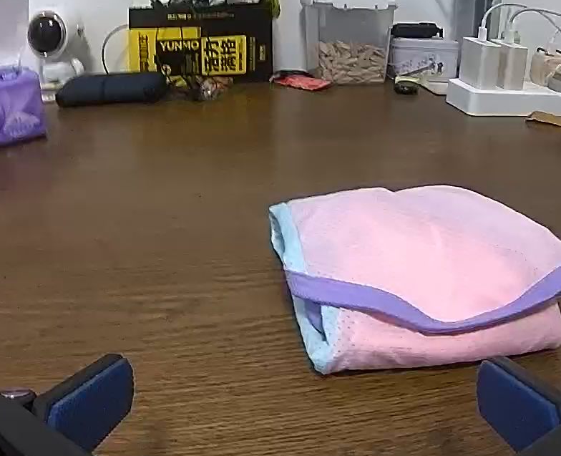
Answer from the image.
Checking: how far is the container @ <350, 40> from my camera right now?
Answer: Approximately 68.2 cm
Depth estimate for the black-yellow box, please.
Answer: Approximately 66.7 cm
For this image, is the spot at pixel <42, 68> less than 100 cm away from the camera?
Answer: Yep
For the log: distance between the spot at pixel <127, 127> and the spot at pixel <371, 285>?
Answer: Approximately 39.8 cm
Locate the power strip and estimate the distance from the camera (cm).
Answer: <520, 86>, 59.3 cm
